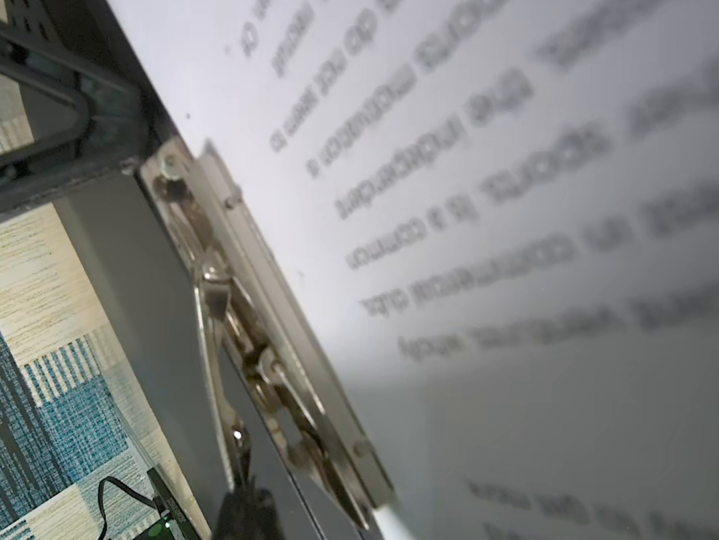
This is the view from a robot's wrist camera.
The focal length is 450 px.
### Less than 0.03 meters from the camera: is that where the files at (x=549, y=161) is?
Nope.

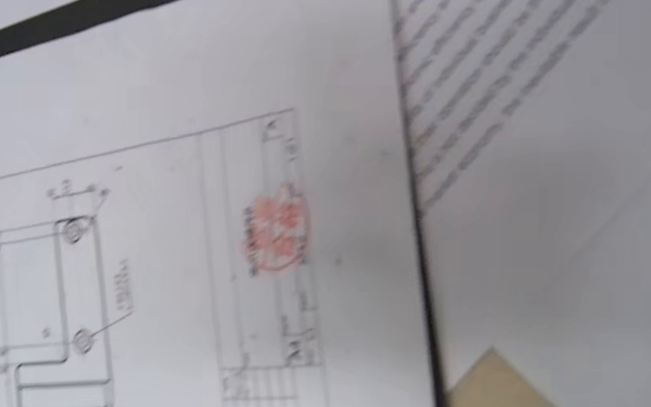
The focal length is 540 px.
### Less than 0.4 meters from the camera: is that where the spot at (x=307, y=203) is?
Yep.

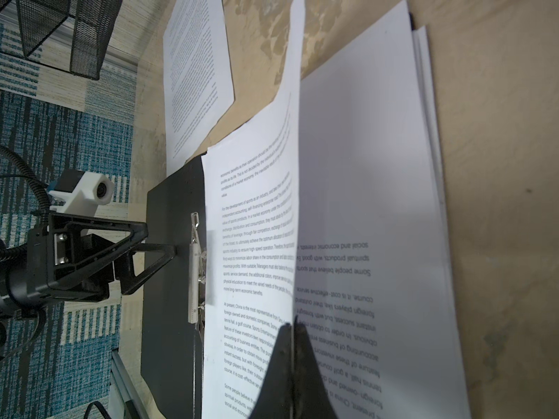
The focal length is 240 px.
### Less than 0.08 meters from the camera: is that where the top sheet at (x=250, y=254) is?
Nope.

